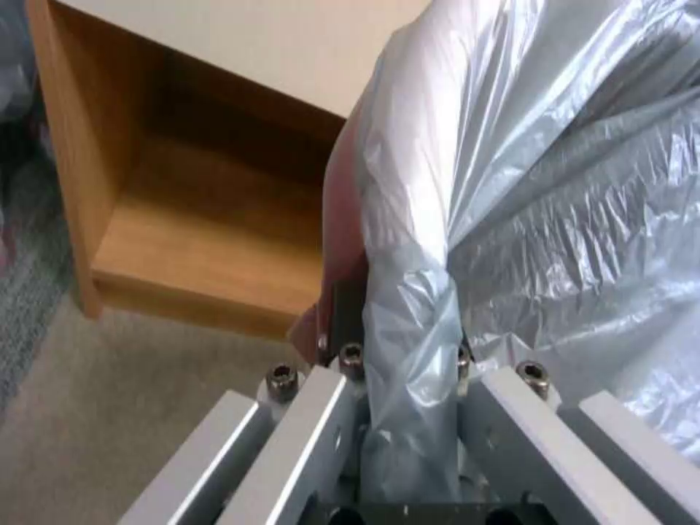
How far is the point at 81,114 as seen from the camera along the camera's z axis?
293 millimetres

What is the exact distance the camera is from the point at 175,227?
17.20 inches

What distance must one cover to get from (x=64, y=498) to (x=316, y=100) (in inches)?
14.01

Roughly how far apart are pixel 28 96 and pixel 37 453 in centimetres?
26.3

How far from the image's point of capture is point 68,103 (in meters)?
0.269

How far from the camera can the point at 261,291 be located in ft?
1.440

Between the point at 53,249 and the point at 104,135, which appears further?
the point at 53,249

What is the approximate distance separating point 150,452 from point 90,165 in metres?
0.224

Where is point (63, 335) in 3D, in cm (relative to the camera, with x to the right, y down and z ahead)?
(-31.9, 6.1, 39.5)

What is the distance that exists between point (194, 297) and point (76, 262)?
0.379ft

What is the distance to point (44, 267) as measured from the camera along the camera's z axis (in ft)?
1.390

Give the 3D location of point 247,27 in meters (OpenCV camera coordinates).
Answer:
(-0.068, -0.116, 0.234)

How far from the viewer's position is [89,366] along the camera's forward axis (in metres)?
0.390

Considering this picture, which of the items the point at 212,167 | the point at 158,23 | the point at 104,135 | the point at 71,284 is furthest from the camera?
the point at 212,167

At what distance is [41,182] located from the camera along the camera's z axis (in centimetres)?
47.4

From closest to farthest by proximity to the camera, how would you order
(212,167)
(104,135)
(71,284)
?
(104,135), (71,284), (212,167)

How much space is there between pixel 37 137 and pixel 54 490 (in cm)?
34.5

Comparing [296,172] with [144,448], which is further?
[296,172]

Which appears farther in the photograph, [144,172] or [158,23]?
[144,172]

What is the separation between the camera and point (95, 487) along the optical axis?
34.2 centimetres

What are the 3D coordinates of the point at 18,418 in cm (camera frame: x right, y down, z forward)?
(-32.3, 11.3, 34.6)

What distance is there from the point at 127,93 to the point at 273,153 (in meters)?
0.219

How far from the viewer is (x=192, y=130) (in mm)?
530
